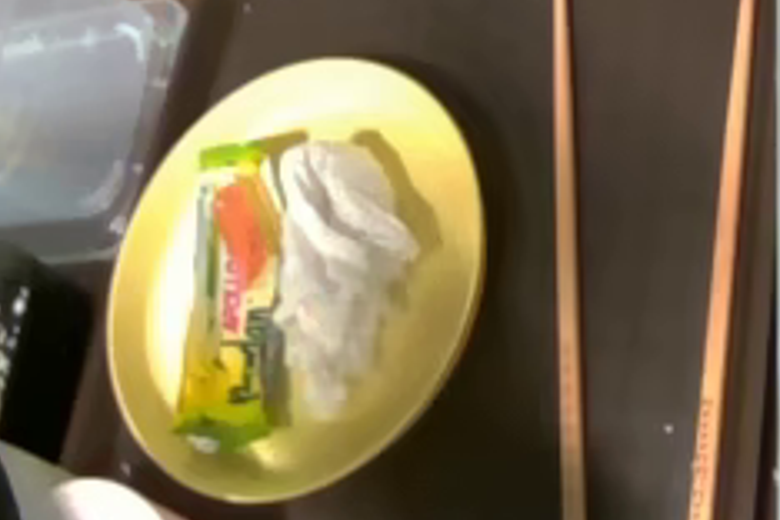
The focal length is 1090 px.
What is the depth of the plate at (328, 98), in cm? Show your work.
Actual size ≈ 18.5 cm
Edges: (194, 489), (401, 75)
Apparent size = √((401 - 194)² + (489 - 75)²) = 463 px
Depth = focal length × actual size / apparent size = 1090 × 18.5 / 463 = 43.6 cm
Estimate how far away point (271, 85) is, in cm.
48.7
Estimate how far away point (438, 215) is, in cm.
43.4
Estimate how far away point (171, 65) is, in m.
0.530
